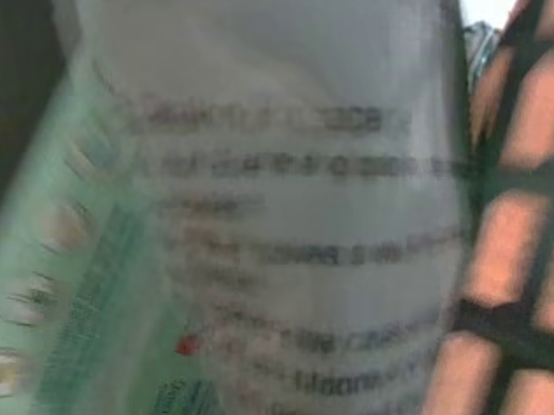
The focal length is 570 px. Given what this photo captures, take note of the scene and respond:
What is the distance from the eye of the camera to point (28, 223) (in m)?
0.153

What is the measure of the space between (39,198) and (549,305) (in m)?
0.127

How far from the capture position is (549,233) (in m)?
0.126

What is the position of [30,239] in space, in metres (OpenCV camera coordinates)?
(-0.063, 0.008, 0.154)

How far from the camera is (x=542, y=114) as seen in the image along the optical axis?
0.431ft

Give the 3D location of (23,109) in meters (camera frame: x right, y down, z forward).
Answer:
(-0.065, -0.026, 0.152)

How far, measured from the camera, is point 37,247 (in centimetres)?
15.5

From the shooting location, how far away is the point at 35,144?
0.155 meters

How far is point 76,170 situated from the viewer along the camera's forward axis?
15.1cm

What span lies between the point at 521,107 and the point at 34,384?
14.8 centimetres

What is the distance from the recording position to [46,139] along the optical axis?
0.497 ft

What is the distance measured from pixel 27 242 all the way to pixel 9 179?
0.68 inches

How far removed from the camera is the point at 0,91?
0.150 m

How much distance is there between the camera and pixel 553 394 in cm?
11.8

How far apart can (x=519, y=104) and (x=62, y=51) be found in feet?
0.390

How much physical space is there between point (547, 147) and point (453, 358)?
57mm

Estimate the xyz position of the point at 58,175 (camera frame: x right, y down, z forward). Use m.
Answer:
(-0.055, -0.008, 0.151)
